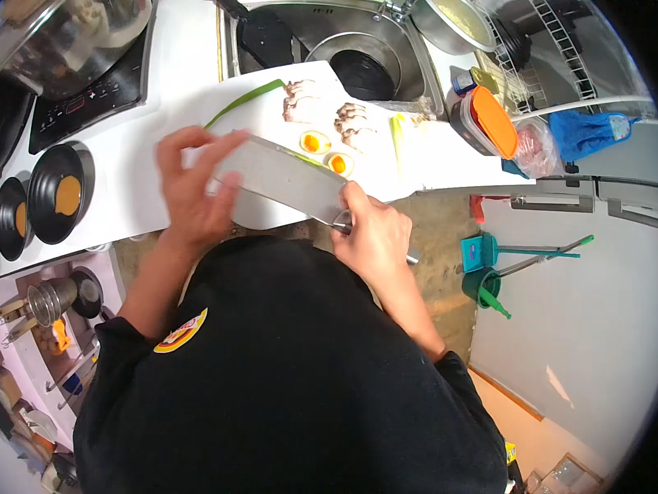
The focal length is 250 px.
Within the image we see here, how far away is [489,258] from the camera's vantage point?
60.38 inches

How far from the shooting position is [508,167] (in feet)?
1.77

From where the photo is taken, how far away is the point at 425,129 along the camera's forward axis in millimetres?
455

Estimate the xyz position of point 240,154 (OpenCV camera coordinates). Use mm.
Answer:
(-101, -110, 269)

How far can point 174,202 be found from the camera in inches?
7.13

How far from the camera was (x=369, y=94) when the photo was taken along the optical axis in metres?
0.51

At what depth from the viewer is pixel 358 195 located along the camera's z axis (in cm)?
26.1

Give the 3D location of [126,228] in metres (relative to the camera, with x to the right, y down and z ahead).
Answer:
(-0.324, -0.032, 0.308)

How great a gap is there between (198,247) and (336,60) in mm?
538

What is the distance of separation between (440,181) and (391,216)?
0.969ft

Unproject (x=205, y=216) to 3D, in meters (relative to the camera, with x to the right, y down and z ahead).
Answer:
(-0.103, -0.026, 0.192)

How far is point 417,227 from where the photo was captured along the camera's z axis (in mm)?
1551

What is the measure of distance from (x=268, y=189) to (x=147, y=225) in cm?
22.3

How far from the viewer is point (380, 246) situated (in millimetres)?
263

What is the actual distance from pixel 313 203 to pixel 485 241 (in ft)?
5.53

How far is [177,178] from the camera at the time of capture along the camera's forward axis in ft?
0.56

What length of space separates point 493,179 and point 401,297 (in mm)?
489

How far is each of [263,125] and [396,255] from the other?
10.98 inches
